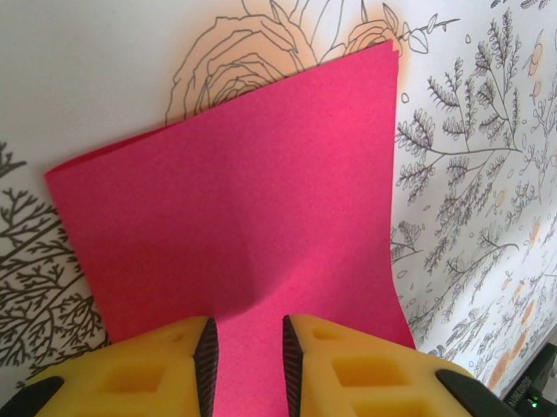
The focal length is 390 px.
Q1. By how much should the gripper move forward to bring its tips level with the sheet at pixel 248,199? (in inches)
A1. 0.4

Q2. up or down, tool frame, gripper line to the sheet at pixel 248,199, how far
(in inches)
A2. 1.2 up

